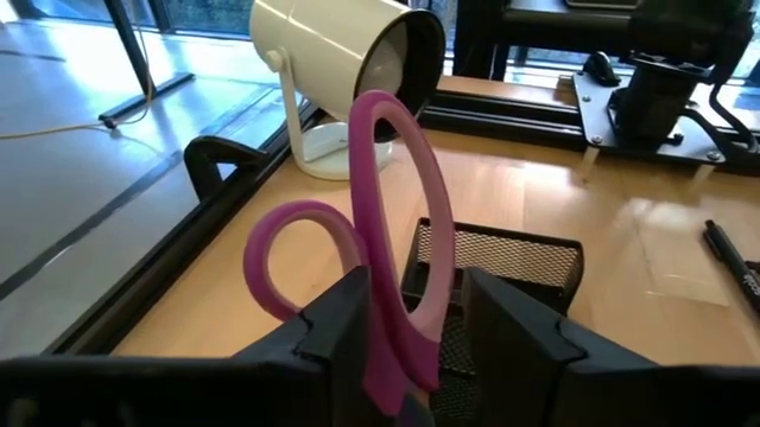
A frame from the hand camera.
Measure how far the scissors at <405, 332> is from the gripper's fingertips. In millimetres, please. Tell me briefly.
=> About 17 millimetres from the scissors at <405, 332>.
